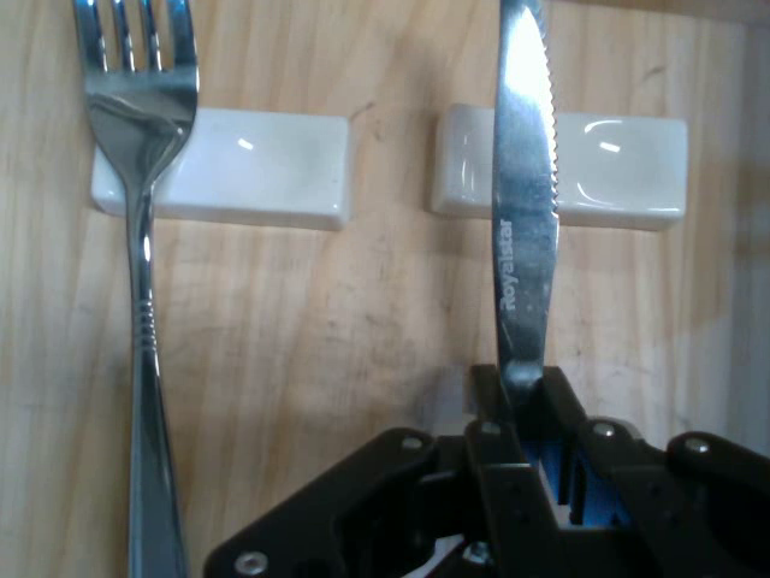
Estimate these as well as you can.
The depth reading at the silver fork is 21.5 cm.
